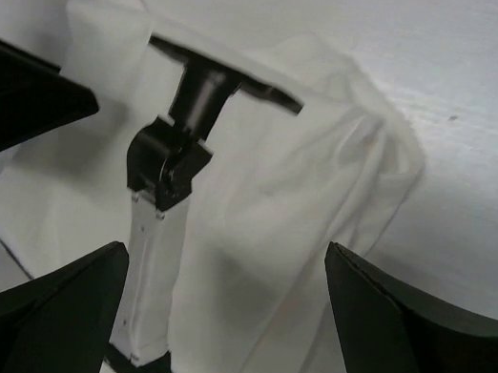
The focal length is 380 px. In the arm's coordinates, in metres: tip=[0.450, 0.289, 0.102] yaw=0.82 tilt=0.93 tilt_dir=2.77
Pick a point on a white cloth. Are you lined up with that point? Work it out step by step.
White cloth: pixel (291, 184)
Where the gripper would land if it went straight down: (283, 235)
Error right in the image ~ 0.005 m
Error up in the image ~ 0.028 m
Image right, in the arm's axes = (cos(yaw), sin(yaw)) = (cos(0.82), sin(0.82)) = (0.682, 0.731)
Image up, in the arm's axes = (-sin(yaw), cos(yaw)) = (-0.731, 0.682)
Move = error right * image right + error up * image up = 0.005 * (0.682, 0.731) + 0.028 * (-0.731, 0.682) = (-0.017, 0.023) m
Target = tip + move = (0.450, 0.289) + (-0.017, 0.023) = (0.433, 0.312) m
Length of the move = sqrt((-0.017)**2 + 0.023**2) = 0.029 m
Lined up (within 0.02 m)? 0.029 >= 0.02, so no
